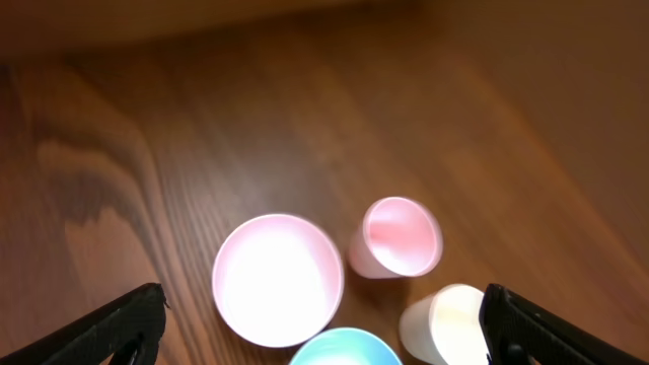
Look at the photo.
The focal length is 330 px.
the cream cup at column 446, row 322 vs the pink bowl at column 277, row 278 farther:
the pink bowl
larger camera distance the point at column 593, row 333 or the pink cup at column 399, row 236:
the point at column 593, row 333
the point at column 174, row 246 depth estimate:
33 centimeters
the point at column 231, row 315 camera depth:
31 centimeters
far object the point at column 67, row 43 vs the point at column 113, row 275:
the point at column 67, row 43
